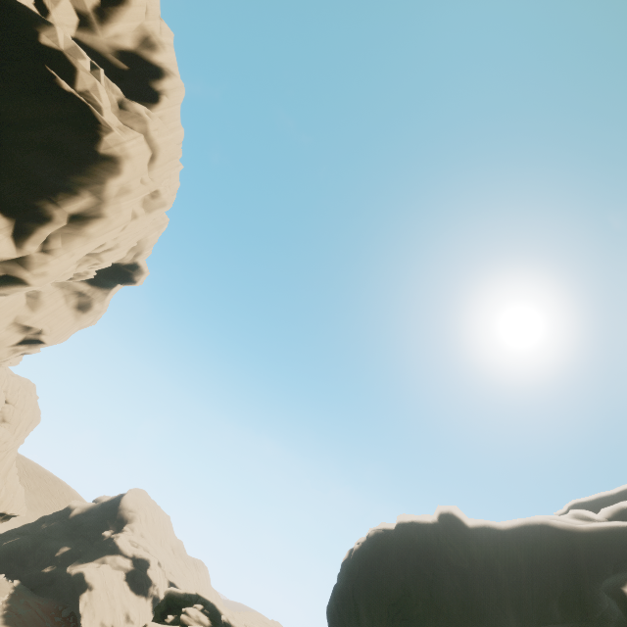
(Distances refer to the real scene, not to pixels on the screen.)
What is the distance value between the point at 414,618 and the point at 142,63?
155ft

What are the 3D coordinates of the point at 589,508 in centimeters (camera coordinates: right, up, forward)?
(3079, -2182, 3500)

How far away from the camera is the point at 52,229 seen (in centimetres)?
2320

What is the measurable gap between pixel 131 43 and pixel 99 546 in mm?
82268

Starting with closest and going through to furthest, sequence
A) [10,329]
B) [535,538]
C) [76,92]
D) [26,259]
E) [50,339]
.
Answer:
[76,92] < [535,538] < [26,259] < [10,329] < [50,339]

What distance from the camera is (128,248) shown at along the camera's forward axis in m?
32.4

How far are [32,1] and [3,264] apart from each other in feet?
54.0

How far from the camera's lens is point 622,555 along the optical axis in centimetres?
1956

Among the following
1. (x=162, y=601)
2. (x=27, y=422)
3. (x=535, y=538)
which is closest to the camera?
(x=162, y=601)

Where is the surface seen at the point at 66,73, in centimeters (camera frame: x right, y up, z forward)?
(-1436, 1391, 1820)

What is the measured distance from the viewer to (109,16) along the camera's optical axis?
826 inches

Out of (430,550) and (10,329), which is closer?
(430,550)

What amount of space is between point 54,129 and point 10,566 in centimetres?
8004

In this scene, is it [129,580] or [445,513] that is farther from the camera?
[129,580]

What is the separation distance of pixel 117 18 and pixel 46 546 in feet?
280

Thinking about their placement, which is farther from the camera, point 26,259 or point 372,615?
point 372,615

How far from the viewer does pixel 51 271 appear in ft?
84.0

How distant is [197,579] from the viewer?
7200 centimetres

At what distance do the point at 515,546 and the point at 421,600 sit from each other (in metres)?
8.54

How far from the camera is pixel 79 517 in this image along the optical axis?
69500 mm

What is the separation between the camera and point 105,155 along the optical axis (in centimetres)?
2112

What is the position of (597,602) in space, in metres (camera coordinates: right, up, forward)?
(16.43, -16.77, 18.16)

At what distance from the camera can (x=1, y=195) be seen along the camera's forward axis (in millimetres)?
20328
